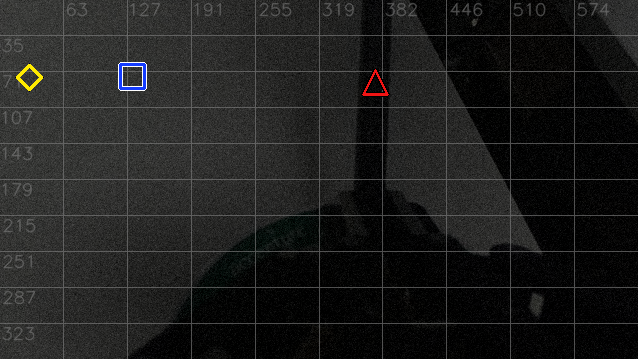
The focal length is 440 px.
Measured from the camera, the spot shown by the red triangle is 17 cm away.
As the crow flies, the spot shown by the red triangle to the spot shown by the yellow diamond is 23 cm.
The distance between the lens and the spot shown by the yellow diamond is 26 cm.
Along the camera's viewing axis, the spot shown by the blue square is 27 cm out.
